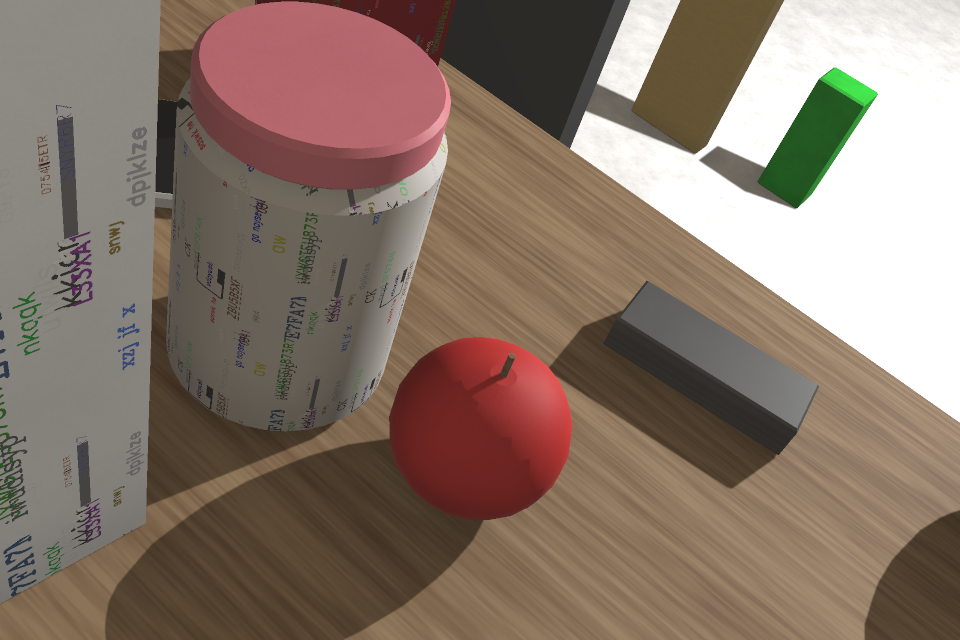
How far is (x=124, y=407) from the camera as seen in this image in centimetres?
26.5

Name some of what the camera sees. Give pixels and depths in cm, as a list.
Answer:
- block (712,367): 41.3 cm

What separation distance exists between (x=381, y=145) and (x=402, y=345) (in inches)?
5.61

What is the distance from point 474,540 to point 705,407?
0.130 meters

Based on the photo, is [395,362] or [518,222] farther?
[518,222]

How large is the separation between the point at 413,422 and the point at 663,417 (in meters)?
0.135

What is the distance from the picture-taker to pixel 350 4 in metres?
0.437

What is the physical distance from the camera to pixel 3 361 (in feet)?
0.721

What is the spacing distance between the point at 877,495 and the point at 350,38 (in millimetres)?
288

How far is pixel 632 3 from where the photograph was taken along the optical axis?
237.7cm

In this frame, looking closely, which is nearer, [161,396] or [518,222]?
[161,396]

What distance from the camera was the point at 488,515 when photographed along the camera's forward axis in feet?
1.077

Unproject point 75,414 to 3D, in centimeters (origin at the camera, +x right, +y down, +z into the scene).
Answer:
(-10.5, 2.5, 25.2)

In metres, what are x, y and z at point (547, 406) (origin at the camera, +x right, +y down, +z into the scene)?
(0.023, 0.029, 0.324)

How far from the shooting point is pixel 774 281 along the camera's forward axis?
1.773 metres

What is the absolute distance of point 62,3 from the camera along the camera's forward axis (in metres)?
0.169

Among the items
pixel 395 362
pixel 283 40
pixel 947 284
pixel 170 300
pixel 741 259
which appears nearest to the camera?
pixel 283 40

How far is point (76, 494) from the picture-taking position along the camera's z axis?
27.8 cm
